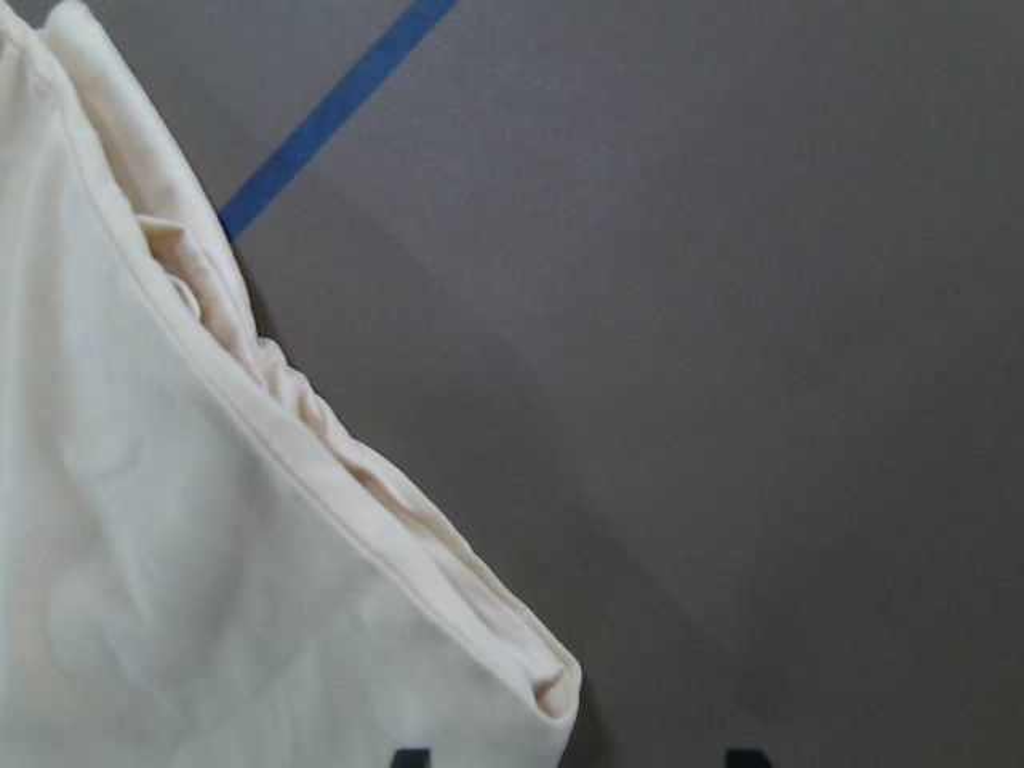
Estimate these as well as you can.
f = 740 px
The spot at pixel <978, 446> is 0.0 centimeters above the table.
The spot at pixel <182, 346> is 1.8 centimeters above the table.
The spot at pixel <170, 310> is 1.8 centimeters above the table.
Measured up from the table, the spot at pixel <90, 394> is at 1.5 centimeters.
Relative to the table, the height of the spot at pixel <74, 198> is 1.9 centimeters.
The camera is 17.9 centimeters above the table.
